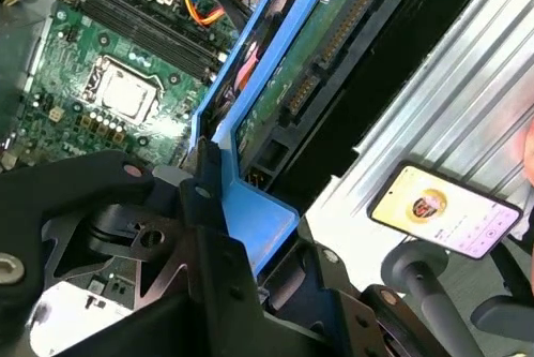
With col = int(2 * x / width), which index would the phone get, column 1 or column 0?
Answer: column 1
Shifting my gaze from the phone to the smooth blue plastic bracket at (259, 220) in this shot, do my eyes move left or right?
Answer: left
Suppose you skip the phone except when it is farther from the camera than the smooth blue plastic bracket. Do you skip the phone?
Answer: no
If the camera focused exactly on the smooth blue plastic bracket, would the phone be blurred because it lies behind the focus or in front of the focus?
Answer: behind the focus
